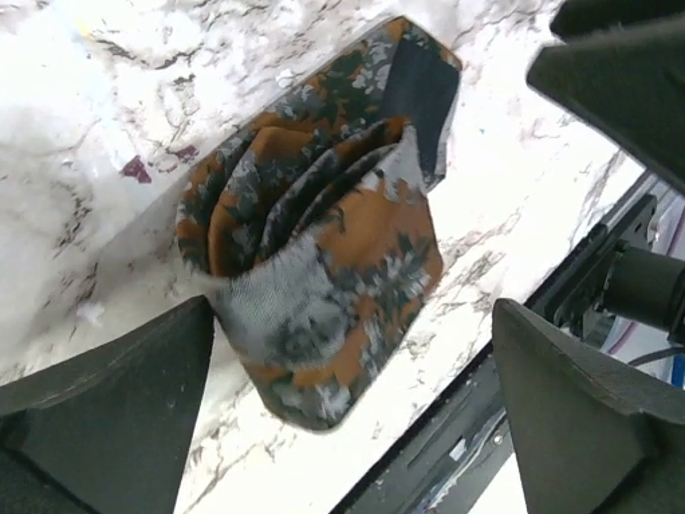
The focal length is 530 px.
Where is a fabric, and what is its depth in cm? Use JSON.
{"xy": [307, 239], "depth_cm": 14.1}
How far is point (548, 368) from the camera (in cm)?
10.0
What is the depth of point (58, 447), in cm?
7.6
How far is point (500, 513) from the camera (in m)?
0.451
